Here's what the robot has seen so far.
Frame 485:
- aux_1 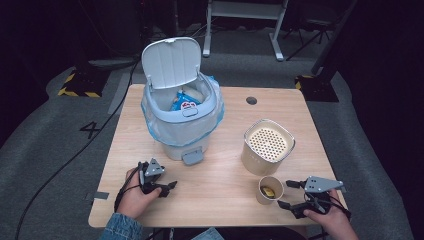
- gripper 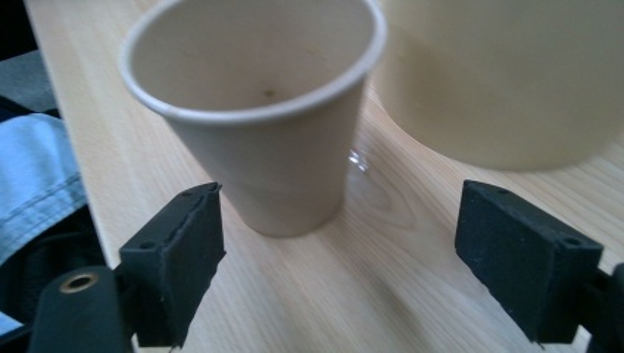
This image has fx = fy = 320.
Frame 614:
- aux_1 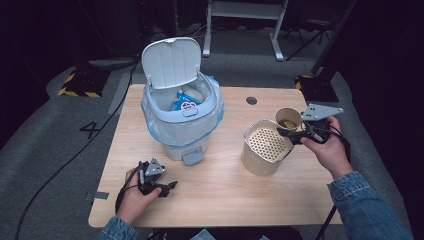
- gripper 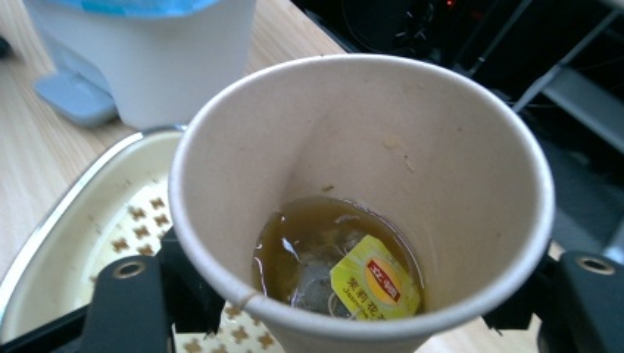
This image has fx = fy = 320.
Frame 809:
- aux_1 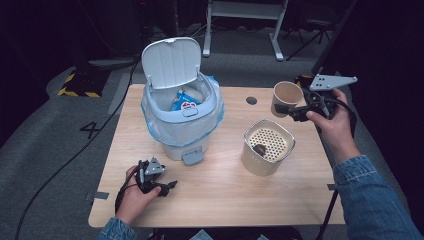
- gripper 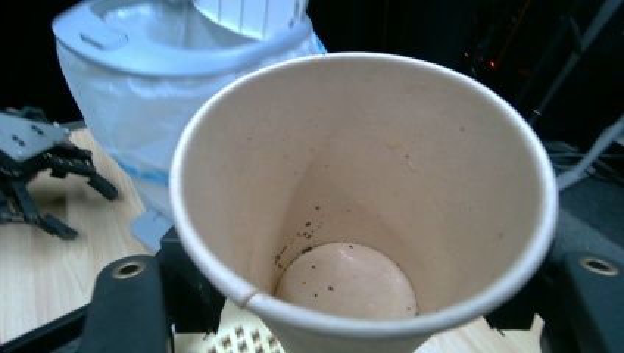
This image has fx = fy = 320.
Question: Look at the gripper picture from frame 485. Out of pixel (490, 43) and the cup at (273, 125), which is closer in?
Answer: The cup at (273, 125), it seems.

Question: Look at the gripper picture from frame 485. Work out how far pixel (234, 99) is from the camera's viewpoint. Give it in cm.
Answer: Approximately 13.6 centimeters.

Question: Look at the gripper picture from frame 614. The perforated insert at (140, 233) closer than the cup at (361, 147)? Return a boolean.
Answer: false

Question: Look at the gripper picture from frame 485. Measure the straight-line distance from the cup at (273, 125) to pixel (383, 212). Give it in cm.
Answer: About 8.7 centimeters apart.

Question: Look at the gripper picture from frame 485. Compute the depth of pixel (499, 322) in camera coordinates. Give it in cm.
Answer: Somewhere near 11.7 centimeters.

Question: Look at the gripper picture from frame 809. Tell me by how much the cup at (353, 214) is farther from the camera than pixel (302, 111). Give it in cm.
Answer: Depth difference is 4.8 centimeters.

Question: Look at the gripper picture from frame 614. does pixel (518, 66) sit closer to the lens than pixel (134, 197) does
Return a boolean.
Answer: false

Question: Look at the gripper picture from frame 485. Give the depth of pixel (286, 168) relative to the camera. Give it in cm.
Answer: It's about 9.5 centimeters away.

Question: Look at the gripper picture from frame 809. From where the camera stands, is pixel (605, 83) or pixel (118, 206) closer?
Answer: Pixel (118, 206) is closest.

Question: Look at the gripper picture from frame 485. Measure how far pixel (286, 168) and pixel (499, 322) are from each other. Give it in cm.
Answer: Somewhere around 9.8 centimeters.

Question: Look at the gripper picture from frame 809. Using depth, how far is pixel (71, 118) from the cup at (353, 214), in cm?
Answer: It comes to 171.4 centimeters.

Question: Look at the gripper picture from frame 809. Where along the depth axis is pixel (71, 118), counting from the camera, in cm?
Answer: Roughly 143.2 centimeters from the viewpoint.

